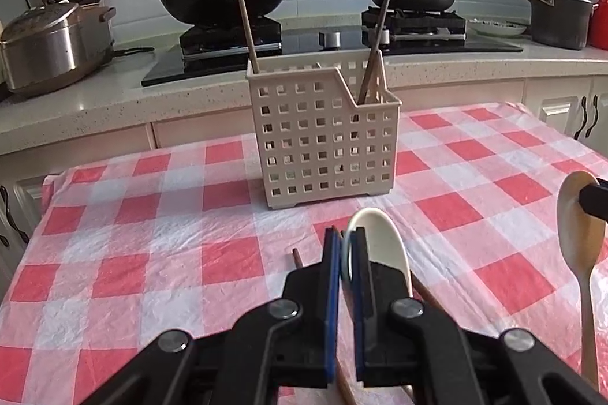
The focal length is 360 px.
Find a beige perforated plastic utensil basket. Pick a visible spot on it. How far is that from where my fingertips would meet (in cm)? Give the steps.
Where the fingertips would meet: at (344, 245), depth ≈ 13.1 cm
Beige perforated plastic utensil basket: at (327, 142), depth ≈ 35.2 cm
Ahead = object depth - fingertip depth = 35.2 - 13.1 = 22.1 cm
Right of the fingertips ≈ -1.7 cm
Down from the fingertips ≈ -4.5 cm
Distance = sqrt(ahead^2 + right^2 + down^2) = sqrt(22.1^2 + (-1.7)^2 + (-4.5)^2) = 22.6 cm
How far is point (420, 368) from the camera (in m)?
0.07
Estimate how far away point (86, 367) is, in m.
0.18
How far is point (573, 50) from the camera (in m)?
0.86
